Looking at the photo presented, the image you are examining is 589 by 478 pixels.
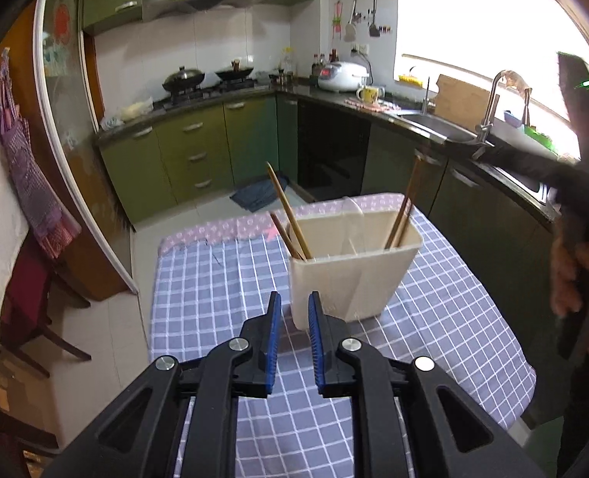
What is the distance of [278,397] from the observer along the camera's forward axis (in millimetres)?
249

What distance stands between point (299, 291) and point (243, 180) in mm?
1717

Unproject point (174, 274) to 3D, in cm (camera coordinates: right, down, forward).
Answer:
(-21.9, 6.4, 39.0)

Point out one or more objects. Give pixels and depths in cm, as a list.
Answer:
- sink [442, 128]: 90.5 cm
- checked tablecloth [219, 282]: 38.0 cm
- cream utensil holder [354, 274]: 23.3 cm

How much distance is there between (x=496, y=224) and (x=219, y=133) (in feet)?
5.364

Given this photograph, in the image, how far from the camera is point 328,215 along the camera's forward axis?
25.5 cm

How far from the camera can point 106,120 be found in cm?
109.3

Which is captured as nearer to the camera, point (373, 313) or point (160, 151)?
point (373, 313)

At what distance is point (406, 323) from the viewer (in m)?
0.317

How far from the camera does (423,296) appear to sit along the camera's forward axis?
0.351m

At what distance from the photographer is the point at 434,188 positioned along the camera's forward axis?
798mm

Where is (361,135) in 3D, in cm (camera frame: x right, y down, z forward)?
(31.9, -49.3, 101.8)

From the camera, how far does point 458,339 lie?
28.7cm

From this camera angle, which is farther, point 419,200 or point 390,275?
point 419,200

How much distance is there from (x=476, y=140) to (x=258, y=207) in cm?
148.2

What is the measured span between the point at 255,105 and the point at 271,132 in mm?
268

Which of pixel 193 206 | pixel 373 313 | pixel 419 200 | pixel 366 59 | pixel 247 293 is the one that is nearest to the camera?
pixel 373 313

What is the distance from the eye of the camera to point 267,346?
0.250 ft
